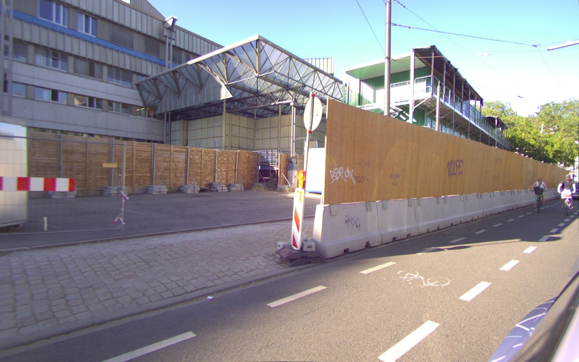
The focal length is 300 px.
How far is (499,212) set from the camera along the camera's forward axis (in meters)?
13.8

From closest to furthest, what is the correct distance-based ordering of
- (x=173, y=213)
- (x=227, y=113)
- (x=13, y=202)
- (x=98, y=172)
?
(x=173, y=213), (x=13, y=202), (x=98, y=172), (x=227, y=113)

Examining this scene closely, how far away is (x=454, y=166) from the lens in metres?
10.3

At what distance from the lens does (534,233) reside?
347 inches

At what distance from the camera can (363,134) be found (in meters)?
6.65

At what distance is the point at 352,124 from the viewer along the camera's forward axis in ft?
21.0

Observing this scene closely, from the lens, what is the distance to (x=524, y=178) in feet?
58.7

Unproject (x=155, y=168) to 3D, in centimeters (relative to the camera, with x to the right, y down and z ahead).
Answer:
(-679, -44, 1563)

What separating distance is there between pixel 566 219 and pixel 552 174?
18472 millimetres

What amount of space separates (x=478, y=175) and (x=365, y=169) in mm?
8110

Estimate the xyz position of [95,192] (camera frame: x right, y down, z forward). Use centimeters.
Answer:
(-854, 66, 1347)

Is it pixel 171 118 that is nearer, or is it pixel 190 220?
pixel 190 220

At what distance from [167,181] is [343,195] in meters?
12.5

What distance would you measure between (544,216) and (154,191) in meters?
17.9

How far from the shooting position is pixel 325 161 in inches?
231

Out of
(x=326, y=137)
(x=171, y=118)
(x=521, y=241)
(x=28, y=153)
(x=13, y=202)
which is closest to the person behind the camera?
(x=326, y=137)

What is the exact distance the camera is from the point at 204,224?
8091 mm

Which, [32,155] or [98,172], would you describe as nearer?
[32,155]

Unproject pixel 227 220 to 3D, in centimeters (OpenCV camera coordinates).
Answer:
(-169, 122, 878)

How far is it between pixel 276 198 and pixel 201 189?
199 inches

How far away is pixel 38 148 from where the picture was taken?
11773 millimetres

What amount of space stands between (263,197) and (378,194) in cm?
898

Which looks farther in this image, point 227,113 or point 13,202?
point 227,113
